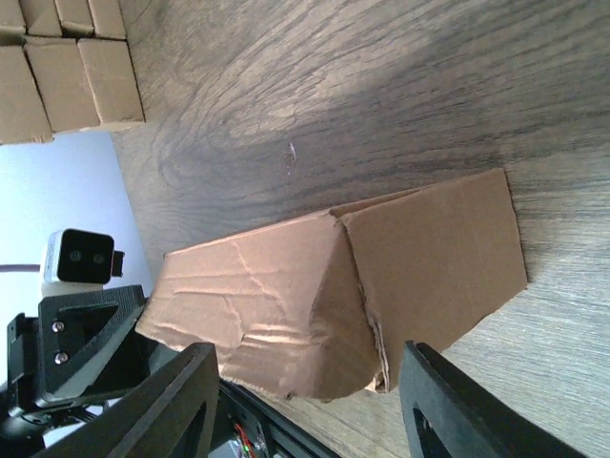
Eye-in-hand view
closer to camera: the box seen at (315, 287) or point (525, 415)?
Answer: the box seen at (315, 287)
Check whether the distance from the camera to point (223, 310) is below 7.3 cm.
Answer: no
Say the depth of point (566, 270). [cm]
Answer: 14.3 cm
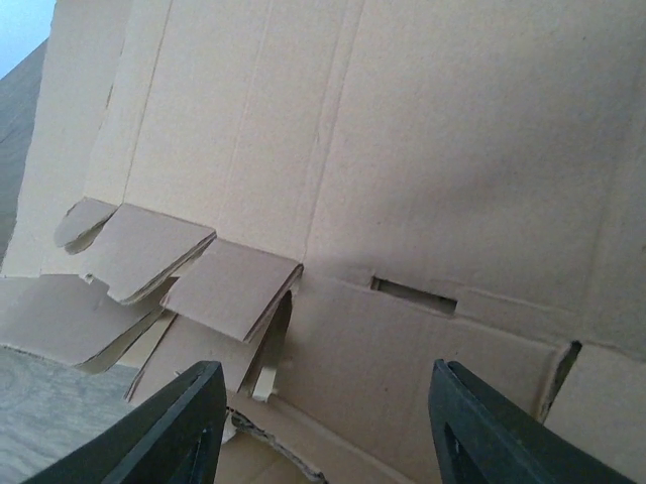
closer to camera: point (381, 406) or point (39, 40)?
Answer: point (381, 406)
Check whether the distance from the camera to the top blank seen at (323, 404) is below 8.6 cm.
Answer: no
Say the depth of point (216, 275). [cm]
Answer: 15.6 cm
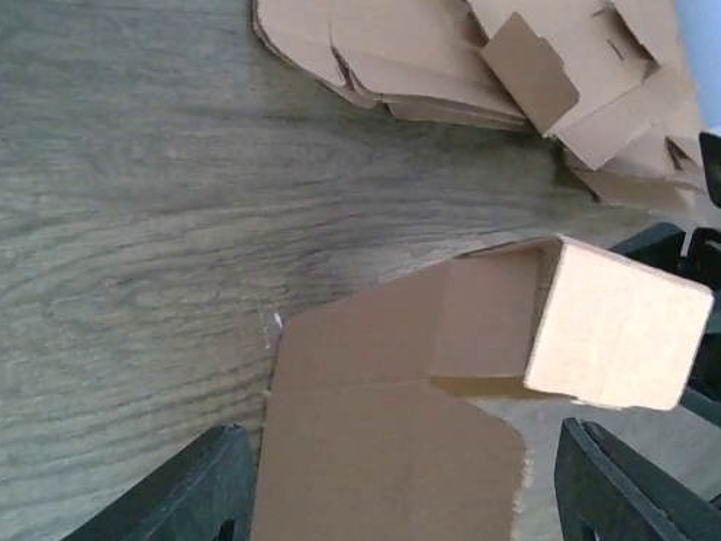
closer to camera: the box seen at (411, 477) or point (92, 131)?
Answer: the box seen at (411, 477)
Check whether the distance from the camera to point (169, 345) is below 10 cm.
Answer: no
Say the depth of point (424, 467). [cm]
Answer: 19.9 cm
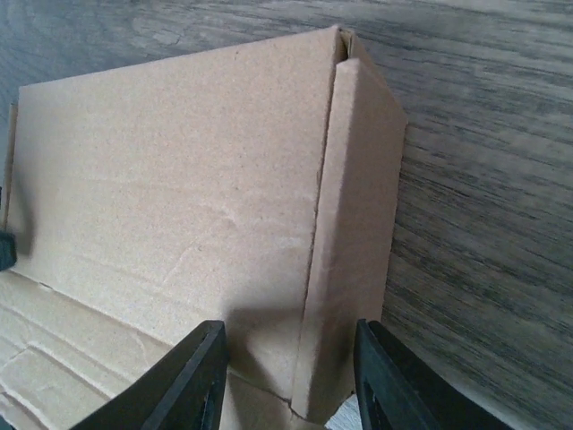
closer to camera: the top panel seen at (179, 188) or point (349, 67)?
Answer: point (349, 67)
Check whether the distance from the camera to the end wall seen at (354, 242) is below 20 cm.
Answer: yes
Say the depth of point (227, 387). [cm]
Answer: 9.0 cm
